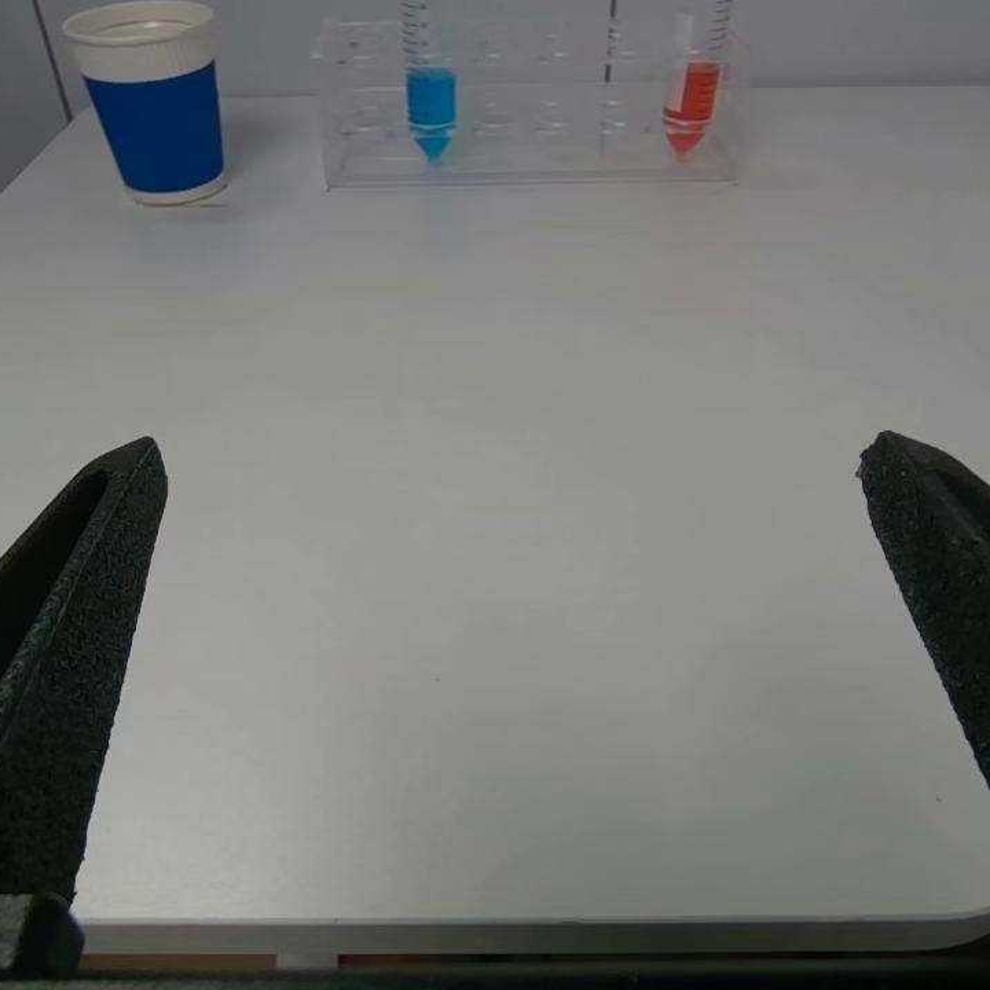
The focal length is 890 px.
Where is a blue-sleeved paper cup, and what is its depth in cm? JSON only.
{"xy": [142, 43], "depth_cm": 43.9}
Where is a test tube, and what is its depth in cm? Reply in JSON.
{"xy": [429, 73], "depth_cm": 50.0}
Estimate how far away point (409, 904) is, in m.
0.207
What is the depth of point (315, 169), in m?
0.543
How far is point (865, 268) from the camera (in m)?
0.435
